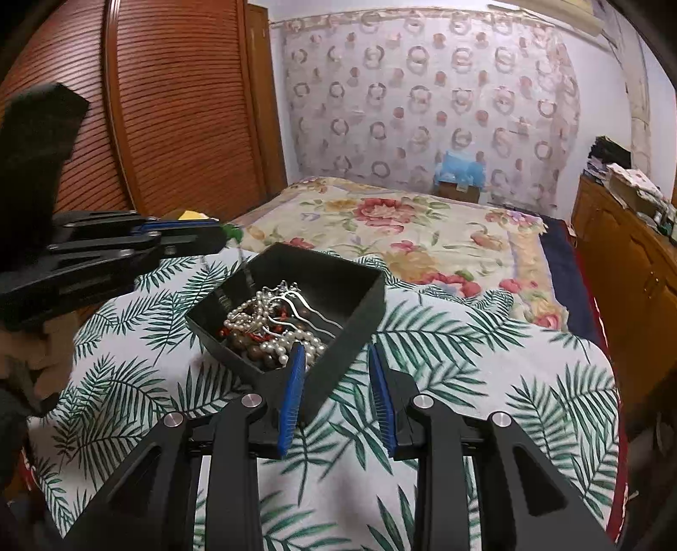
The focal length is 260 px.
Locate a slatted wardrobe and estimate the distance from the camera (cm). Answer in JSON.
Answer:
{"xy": [168, 105], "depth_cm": 68.4}

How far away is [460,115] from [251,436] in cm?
205.1

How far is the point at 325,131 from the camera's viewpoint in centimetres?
194.6

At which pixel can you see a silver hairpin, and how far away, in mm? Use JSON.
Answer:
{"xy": [291, 305], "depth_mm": 236}

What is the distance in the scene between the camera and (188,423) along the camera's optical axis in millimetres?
60

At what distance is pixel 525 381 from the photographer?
0.171m

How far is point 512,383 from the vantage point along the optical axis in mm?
173

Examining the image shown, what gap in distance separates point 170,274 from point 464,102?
1.974 m

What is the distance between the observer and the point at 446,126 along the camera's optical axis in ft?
5.131

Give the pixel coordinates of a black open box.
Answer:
(360, 293)

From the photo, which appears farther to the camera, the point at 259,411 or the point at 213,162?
the point at 213,162

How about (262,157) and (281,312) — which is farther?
(262,157)

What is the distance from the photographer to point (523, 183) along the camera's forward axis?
1.485 metres

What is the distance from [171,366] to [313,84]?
2.221 m

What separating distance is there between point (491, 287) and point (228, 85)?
1.343 meters

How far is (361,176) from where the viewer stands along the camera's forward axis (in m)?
2.066

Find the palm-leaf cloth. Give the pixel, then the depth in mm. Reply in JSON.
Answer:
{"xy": [488, 361], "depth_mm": 196}

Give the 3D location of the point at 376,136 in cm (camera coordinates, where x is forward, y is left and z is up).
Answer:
(181.3, -29.3, 107.5)

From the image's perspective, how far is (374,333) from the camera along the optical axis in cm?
23.7

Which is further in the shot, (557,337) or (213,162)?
(213,162)

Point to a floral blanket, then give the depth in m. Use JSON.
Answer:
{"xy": [403, 225], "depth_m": 1.017}

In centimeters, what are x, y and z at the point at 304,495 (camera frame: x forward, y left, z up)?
(12.7, 2.2, -14.5)
